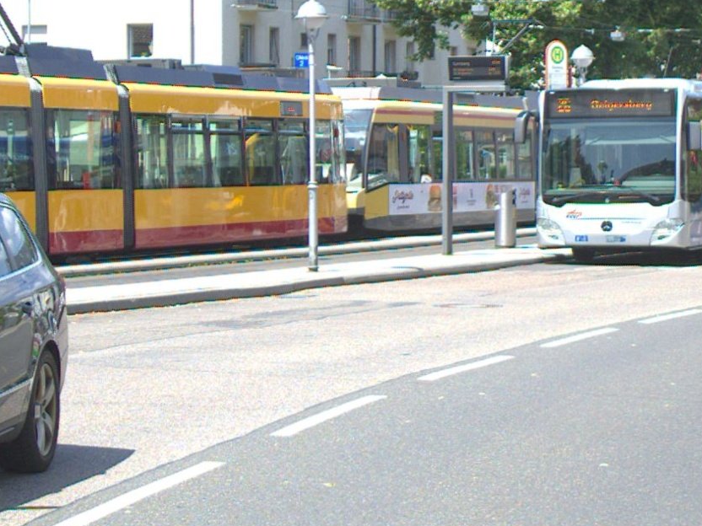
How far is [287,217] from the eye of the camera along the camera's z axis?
53.2 m

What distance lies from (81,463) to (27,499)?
73.9 inches

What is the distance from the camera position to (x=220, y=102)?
50024 millimetres

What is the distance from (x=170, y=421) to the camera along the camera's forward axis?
17.6m

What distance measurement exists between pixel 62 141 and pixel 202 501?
3084 centimetres

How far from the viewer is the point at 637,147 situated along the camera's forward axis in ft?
165

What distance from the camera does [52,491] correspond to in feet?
44.8

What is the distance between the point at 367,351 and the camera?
2409cm

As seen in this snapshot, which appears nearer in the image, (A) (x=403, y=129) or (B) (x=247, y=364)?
(B) (x=247, y=364)

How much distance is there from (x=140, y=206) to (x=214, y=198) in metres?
3.33

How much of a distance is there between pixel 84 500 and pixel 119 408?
4867mm

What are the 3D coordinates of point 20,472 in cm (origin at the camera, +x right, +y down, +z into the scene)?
(-170, 107, 1484)

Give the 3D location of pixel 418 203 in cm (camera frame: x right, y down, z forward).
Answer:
(143, -125, 6107)

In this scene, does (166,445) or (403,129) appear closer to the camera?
(166,445)

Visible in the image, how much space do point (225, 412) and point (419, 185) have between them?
4316 cm

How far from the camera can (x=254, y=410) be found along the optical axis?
728 inches

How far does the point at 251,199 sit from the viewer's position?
51462mm

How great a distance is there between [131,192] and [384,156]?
52.6 feet

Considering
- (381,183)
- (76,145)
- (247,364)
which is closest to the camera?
(247,364)

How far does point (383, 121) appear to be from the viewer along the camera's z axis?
203 feet

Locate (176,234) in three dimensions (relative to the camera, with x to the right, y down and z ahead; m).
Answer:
(-2.90, -0.47, 48.11)

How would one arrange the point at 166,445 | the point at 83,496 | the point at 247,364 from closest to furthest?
the point at 83,496
the point at 166,445
the point at 247,364

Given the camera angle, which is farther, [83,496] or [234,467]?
[234,467]
